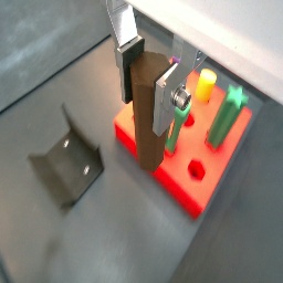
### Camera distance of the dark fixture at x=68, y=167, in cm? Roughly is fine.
38 cm

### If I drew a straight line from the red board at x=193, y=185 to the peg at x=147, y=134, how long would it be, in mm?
206 mm

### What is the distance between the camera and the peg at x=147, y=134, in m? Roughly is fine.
0.15 m

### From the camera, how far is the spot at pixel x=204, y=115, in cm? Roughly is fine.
39 cm

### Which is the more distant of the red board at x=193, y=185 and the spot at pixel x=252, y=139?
The spot at pixel x=252, y=139

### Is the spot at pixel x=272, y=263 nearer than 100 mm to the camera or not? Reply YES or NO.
NO

